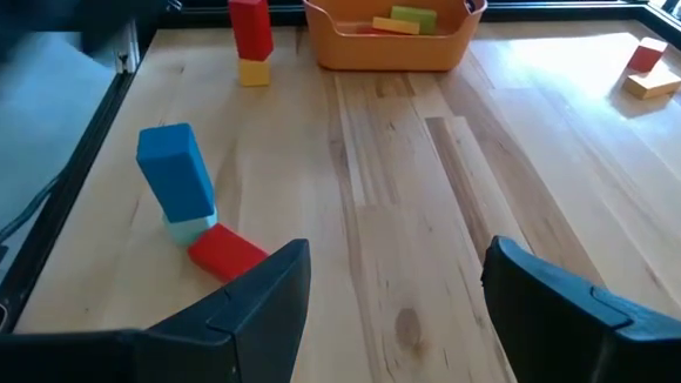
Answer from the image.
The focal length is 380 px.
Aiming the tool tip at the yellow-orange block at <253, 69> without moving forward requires 0.132 m to the left and 0.030 m up.
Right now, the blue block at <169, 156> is 0.173 m from the gripper tips.
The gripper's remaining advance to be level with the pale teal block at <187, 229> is 0.147 m.
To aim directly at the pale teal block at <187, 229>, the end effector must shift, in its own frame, down.
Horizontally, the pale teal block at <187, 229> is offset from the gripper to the left.
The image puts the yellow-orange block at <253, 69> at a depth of 0.418 m.
